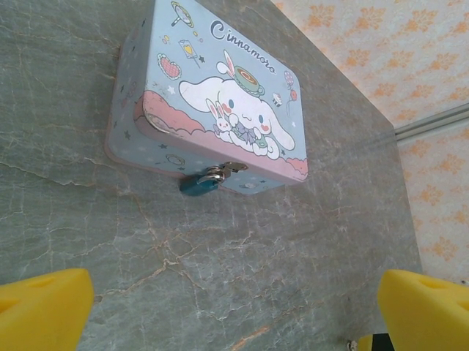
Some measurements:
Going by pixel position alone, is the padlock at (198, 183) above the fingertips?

Yes.

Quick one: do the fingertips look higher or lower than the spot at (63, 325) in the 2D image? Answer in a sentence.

The fingertips are higher in the 2D image.

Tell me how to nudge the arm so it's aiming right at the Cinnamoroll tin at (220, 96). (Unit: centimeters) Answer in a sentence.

The alignment correction needed for the Cinnamoroll tin at (220, 96) in the gripper frame is 1.1 centimeters to the left and 3.0 centimeters up.

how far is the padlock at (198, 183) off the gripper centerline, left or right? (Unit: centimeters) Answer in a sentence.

To line the gripper up with the padlock at (198, 183), it needs to move 3.1 centimeters to the left.

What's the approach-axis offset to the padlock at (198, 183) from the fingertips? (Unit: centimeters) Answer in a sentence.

In the gripper's forward direction, the gap from the tips to the padlock at (198, 183) measures 15.3 centimeters.

